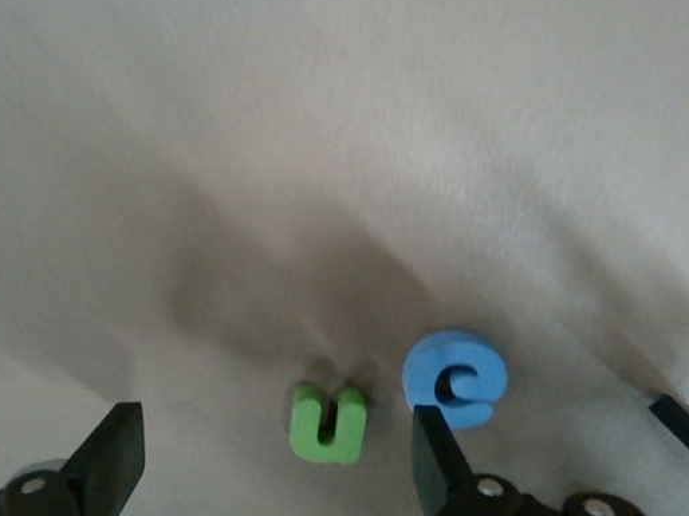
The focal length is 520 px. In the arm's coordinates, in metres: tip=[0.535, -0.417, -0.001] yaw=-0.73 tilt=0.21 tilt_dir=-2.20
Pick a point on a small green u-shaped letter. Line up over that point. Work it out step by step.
Small green u-shaped letter: at (315, 444)
Spot straight below the gripper: (277, 428)
Error right in the image ≈ 0.013 m
Error up in the image ≈ 0.001 m
Image right, in the arm's axes = (cos(yaw), sin(yaw)) = (cos(-0.73), sin(-0.73)) = (0.745, -0.667)
Image up, in the arm's axes = (-sin(yaw), cos(yaw)) = (0.667, 0.745)
Move = error right × image right + error up × image up = 0.013 × (0.745, -0.667) + 0.001 × (0.667, 0.745) = (0.010, -0.008) m
Goal = tip + move = (0.535, -0.417) + (0.010, -0.008) = (0.545, -0.425) m
Length of the move = √(0.010² + (-0.008)²) = 0.013 m
Lined up before moving (within 0.02 m)? 0.013 < 0.02, so yes
